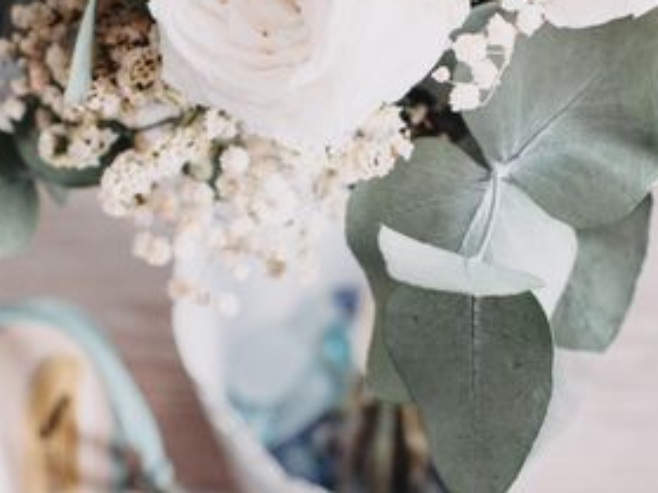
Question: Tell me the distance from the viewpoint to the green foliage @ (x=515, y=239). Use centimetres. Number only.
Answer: 56.7

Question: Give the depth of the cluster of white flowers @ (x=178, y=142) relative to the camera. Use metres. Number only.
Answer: 0.568

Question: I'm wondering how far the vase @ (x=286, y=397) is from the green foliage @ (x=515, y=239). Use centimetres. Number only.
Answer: 26.1

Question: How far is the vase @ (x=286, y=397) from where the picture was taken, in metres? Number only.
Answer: 0.814

